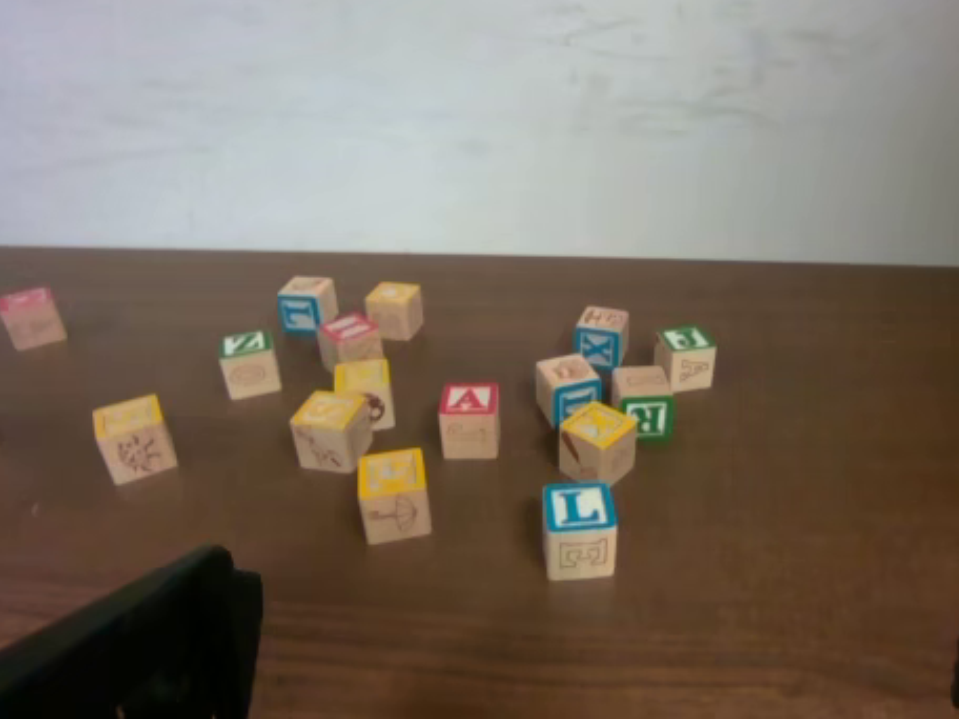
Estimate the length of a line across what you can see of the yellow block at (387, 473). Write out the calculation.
True size ~ 3.0 cm
Endpoints: (358, 478), (422, 469)
Apparent size = sqrt((422 - 358)**2 + (478 - 469)**2) = 65 px
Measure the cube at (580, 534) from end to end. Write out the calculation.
True size ~ 4.1 cm
Endpoints: (579, 485), (582, 577)
Apparent size = sqrt((582 - 579)**2 + (577 - 485)**2) = 92 px
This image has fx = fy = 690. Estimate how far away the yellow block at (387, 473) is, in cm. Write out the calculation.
Depth = focal length * true size / apparent size = 690 * 3.0 / 65 = 31.8 cm
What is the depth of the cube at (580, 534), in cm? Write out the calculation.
Depth = focal length * true size / apparent size = 690 * 4.1 / 92 = 30.7 cm
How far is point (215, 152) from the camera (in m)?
0.60
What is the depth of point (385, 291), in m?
0.49
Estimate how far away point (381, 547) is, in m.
0.32
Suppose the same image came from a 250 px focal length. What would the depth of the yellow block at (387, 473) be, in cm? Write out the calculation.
Depth = focal length * true size / apparent size = 250 * 3.0 / 65 = 11.5 cm
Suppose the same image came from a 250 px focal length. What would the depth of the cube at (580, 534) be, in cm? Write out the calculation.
Depth = focal length * true size / apparent size = 250 * 4.1 / 92 = 11.1 cm
